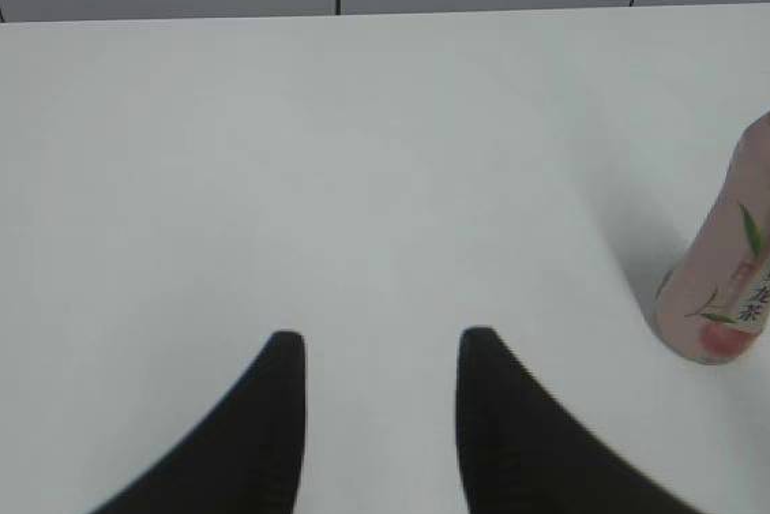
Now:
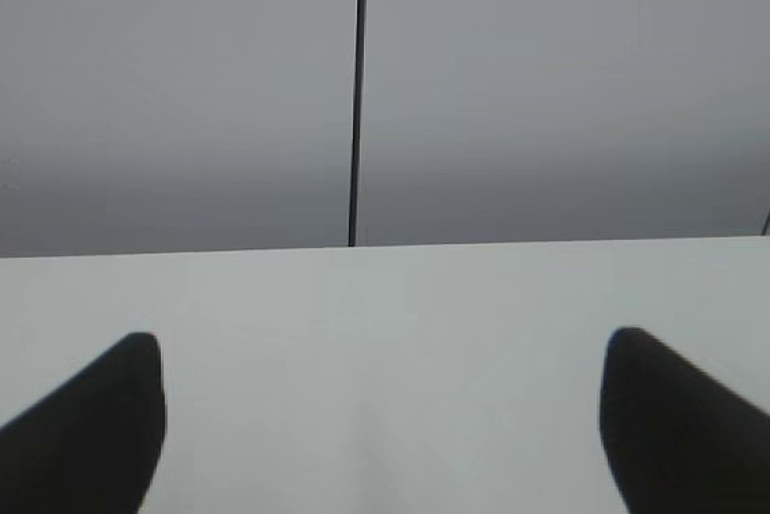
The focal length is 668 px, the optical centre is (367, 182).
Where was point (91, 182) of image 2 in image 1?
out of view
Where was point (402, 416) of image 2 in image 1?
[379, 101]
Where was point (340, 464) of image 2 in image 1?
[344, 120]
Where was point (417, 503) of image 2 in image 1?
[383, 135]
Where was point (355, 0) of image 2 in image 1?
out of view
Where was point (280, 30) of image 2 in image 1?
out of view
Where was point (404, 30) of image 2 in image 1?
out of view
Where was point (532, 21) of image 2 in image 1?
out of view
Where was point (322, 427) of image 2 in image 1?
[335, 105]
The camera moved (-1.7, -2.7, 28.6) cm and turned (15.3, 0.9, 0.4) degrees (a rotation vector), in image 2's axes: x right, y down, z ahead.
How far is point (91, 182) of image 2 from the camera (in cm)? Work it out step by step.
Same point in image 1: out of view, so can't triangulate
Depth ≈ 53.2 cm
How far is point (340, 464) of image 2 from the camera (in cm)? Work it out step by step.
Same point in image 1: (344, 120)
Lens distortion: small
With the camera's turn undone = (344, 120) rotated by (-15.3, -0.9, -0.4) degrees = (333, 300)
Disparity in y = 300 - 464 = -164 px
Pixels from centre = 300 - 182 = 118 px
Depth = (focal length × move down - pixels from centre × move ahead) / disparity = (668 × (-2.7) - 118 × 28.6) / (-164) = (-1803.6 - 3374.8) / (-164) = -5178.4 / (-164) = 31.6 cm
